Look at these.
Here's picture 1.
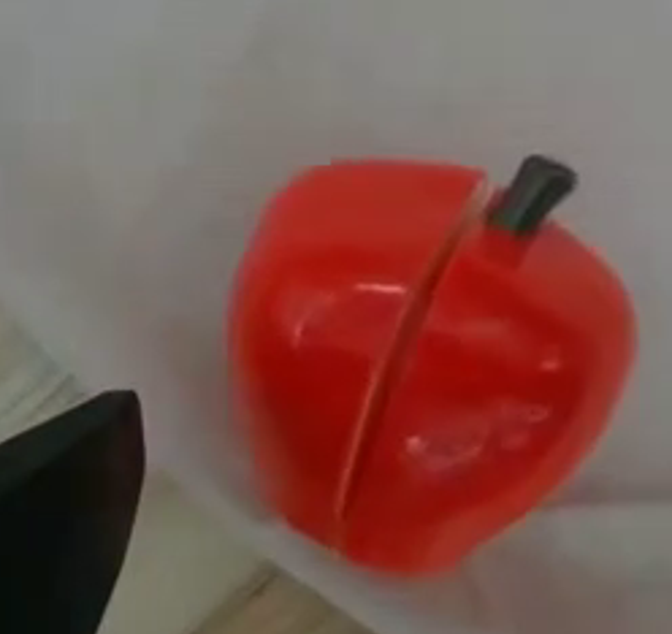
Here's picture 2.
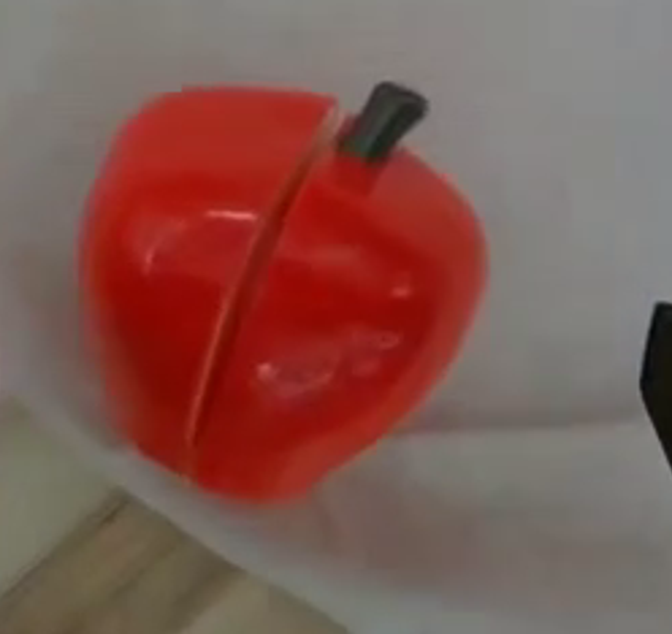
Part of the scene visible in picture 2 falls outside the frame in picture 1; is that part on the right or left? right
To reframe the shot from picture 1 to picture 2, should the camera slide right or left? right
